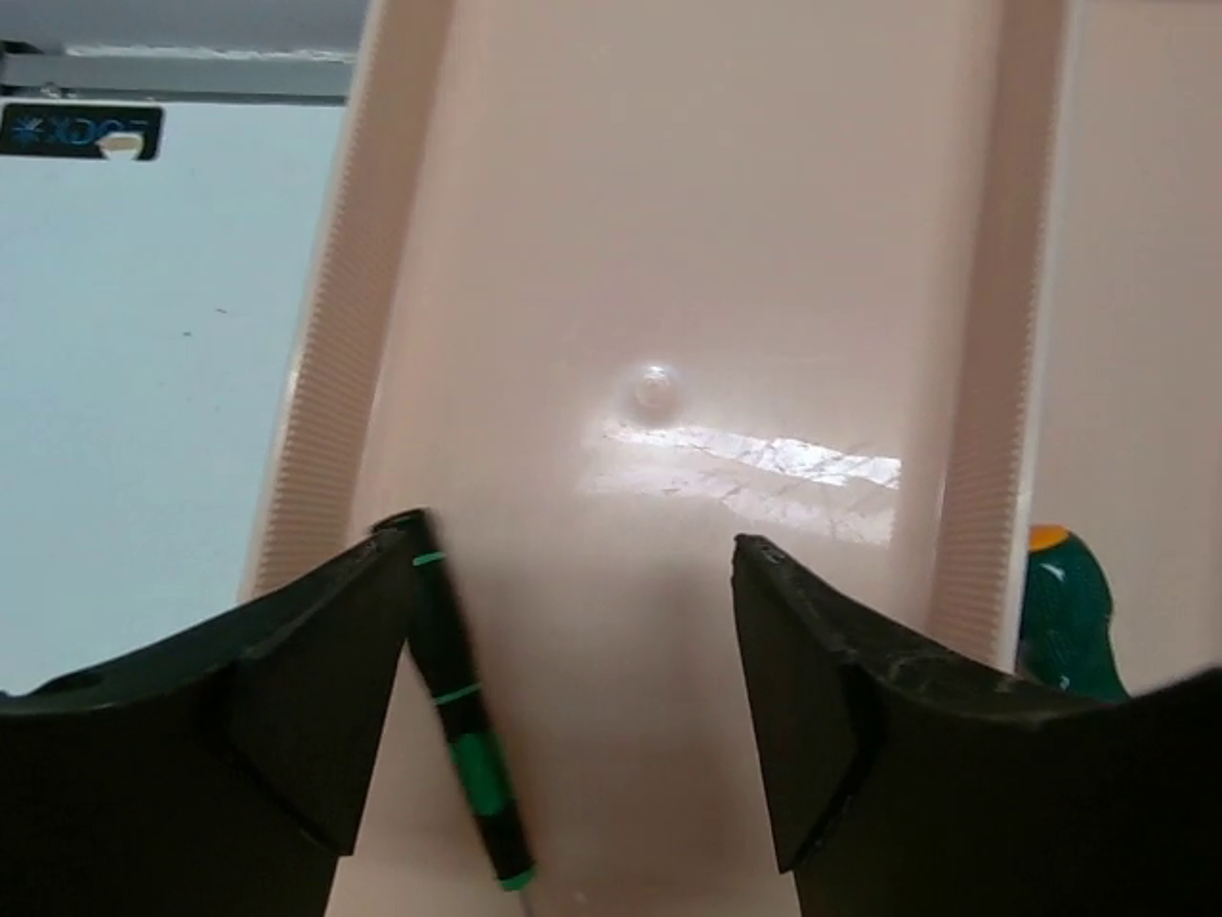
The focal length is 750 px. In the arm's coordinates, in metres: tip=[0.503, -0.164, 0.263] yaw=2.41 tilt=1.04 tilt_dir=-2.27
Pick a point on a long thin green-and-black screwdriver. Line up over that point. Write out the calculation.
Long thin green-and-black screwdriver: pixel (440, 644)
Where the gripper would land: (590, 559)
Offset right in the picture ~ -0.039 m
Offset up in the picture ~ -0.022 m
Picture right, in the arm's axes = (cos(yaw), sin(yaw)) = (cos(2.41), sin(2.41)) = (-0.744, 0.668)
Picture up, in the arm's axes = (-sin(yaw), cos(yaw)) = (-0.668, -0.744)
Move = offset right * picture right + offset up * picture up = -0.039 * (-0.744, 0.668) + (-0.022) * (-0.668, -0.744) = (0.044, -0.010) m
Goal = tip + move = (0.503, -0.164) + (0.044, -0.010) = (0.547, -0.174) m
Distance to move = sqrt(0.044**2 + (-0.010)**2) = 0.045 m
Already lined up (within 0.02 m)? 0.045 >= 0.02, so no
